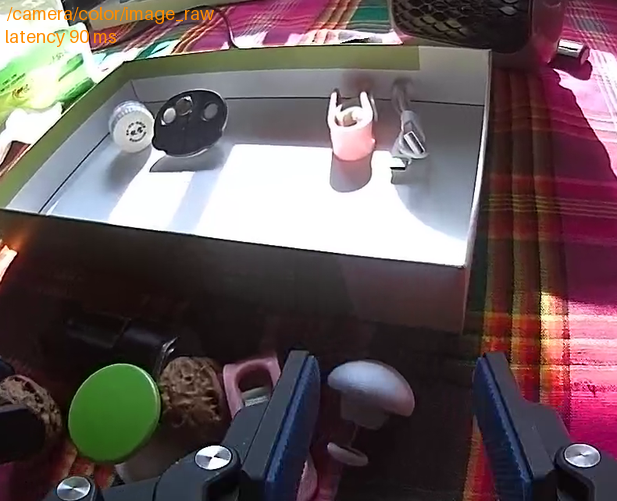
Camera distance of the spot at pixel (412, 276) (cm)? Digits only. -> 13.8
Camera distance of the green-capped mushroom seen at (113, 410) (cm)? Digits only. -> 13.0
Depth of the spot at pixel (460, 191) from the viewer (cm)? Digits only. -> 19.9
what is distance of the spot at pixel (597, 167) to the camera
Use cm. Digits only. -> 19.7
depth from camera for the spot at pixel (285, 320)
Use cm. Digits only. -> 17.5
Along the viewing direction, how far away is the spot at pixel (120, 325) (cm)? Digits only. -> 16.1
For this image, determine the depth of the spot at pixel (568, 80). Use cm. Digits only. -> 25.1
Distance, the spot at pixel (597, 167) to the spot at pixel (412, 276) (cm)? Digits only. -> 13.1
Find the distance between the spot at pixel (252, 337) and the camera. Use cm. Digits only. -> 17.4
